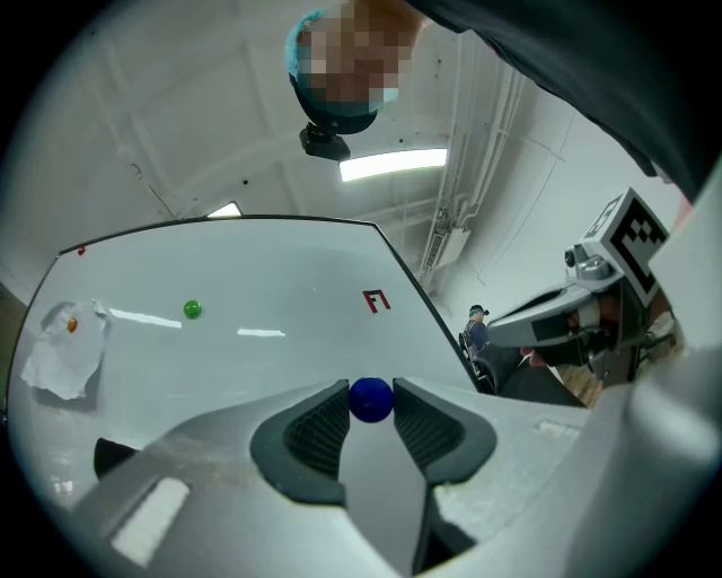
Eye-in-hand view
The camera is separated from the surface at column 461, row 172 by 2.112 metres.
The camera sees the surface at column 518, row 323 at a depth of 0.120 metres.
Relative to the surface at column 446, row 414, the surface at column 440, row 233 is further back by 2.650 metres.
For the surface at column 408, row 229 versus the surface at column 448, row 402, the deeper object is the surface at column 408, row 229.
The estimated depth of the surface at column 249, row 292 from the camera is 0.268 metres.
